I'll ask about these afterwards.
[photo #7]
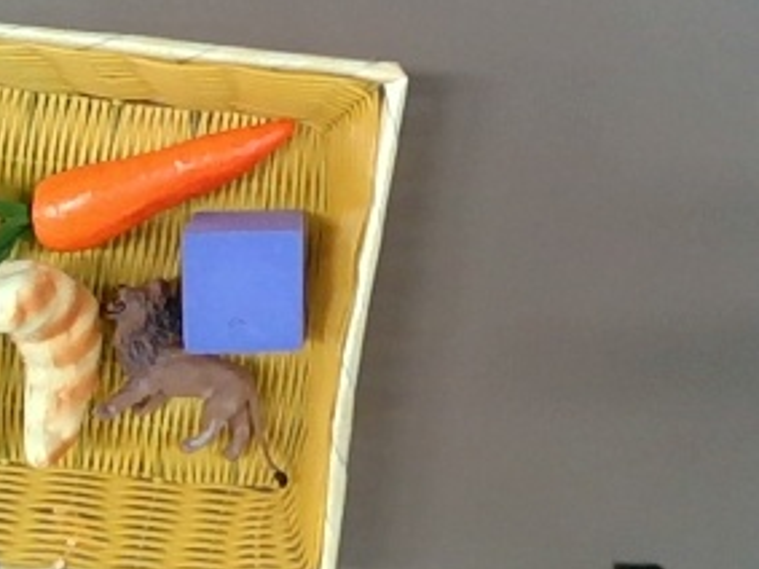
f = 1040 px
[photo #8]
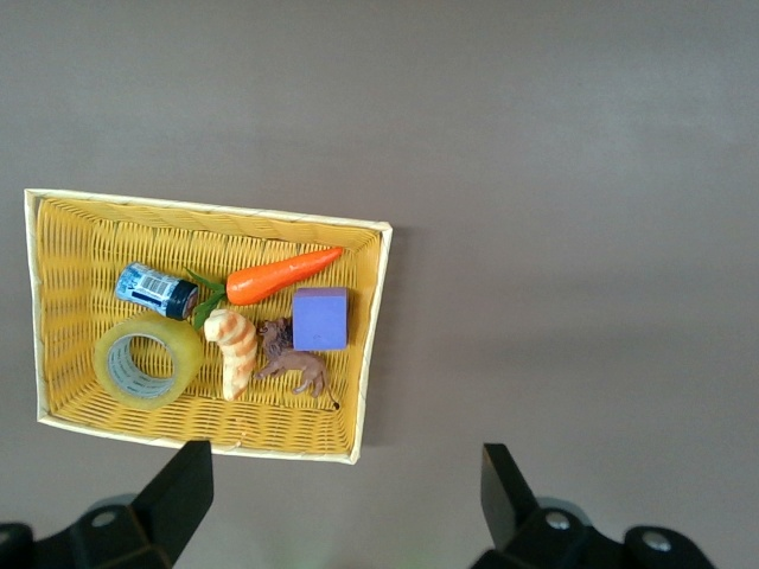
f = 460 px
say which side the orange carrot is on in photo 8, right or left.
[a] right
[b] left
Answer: b
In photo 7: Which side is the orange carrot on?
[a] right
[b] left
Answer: b
